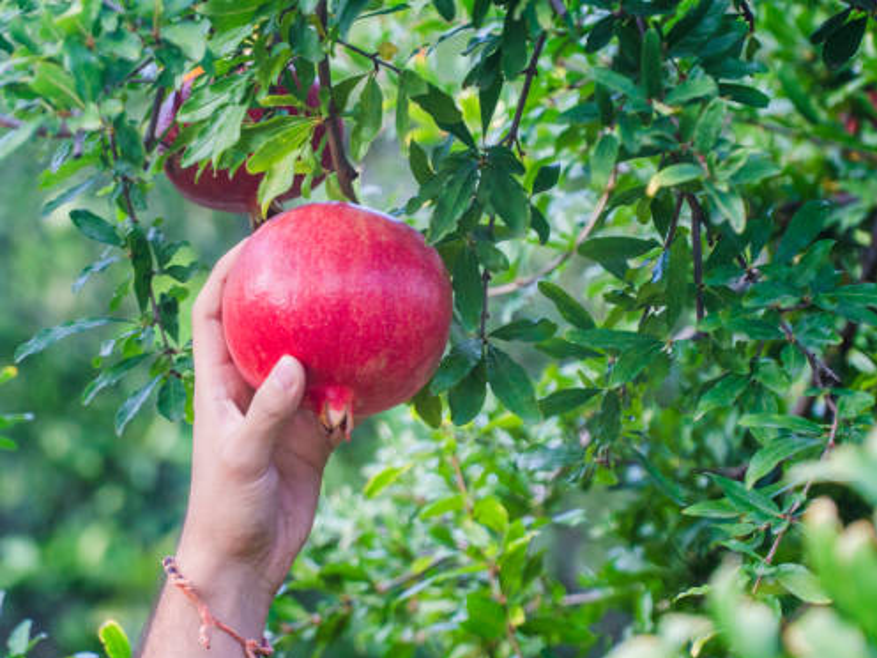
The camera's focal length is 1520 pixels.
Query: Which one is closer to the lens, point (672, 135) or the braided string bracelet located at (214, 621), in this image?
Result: Point (672, 135)
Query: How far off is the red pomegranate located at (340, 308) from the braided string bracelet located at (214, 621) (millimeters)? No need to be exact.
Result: About 195 millimetres
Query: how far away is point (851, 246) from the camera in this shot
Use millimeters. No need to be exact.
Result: About 929 millimetres
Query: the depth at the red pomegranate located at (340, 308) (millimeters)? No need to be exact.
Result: About 597 millimetres
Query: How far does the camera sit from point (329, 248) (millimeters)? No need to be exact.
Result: About 603 millimetres
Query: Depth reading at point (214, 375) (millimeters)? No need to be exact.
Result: About 698 millimetres
